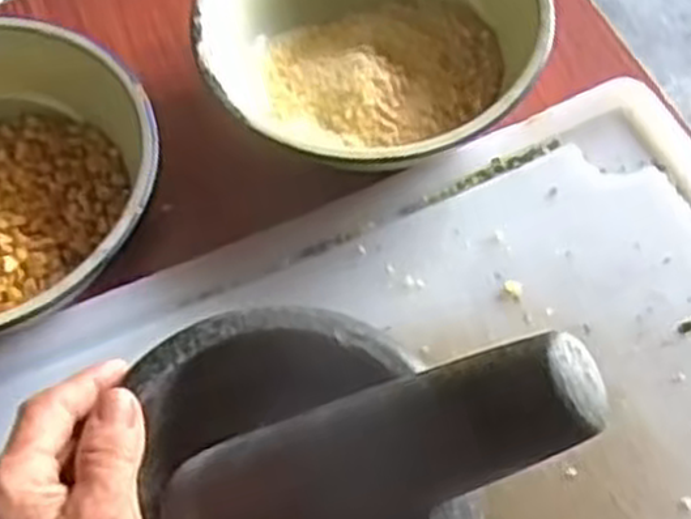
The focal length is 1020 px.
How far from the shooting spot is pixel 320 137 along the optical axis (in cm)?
57.3

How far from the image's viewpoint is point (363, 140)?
0.570 metres

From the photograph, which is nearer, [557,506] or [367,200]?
[557,506]

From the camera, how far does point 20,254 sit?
0.531 metres

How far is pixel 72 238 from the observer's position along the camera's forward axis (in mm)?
537

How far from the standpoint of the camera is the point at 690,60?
3.981 feet

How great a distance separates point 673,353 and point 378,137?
0.647 ft

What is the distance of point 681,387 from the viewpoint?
1.587 ft

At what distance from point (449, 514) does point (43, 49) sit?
33.0 cm

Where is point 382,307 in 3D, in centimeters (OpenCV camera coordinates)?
(1.9, 2.4, 51.3)

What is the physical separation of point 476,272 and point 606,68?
168mm

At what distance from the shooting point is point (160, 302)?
20.81 inches

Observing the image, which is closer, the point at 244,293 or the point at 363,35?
the point at 244,293

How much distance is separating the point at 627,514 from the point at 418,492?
0.161 m

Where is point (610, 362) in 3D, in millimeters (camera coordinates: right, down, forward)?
(129, 50, 492)

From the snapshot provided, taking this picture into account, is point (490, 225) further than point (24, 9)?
No

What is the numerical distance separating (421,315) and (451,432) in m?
0.187

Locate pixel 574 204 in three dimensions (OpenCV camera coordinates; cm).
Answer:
(12.2, -2.9, 53.9)

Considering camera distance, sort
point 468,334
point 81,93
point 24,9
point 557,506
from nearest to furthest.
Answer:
point 557,506
point 468,334
point 81,93
point 24,9

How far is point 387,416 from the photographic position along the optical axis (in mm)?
335

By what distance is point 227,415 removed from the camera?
16.10 inches

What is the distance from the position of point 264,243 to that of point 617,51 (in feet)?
0.804

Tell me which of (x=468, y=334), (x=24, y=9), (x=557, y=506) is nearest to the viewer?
(x=557, y=506)
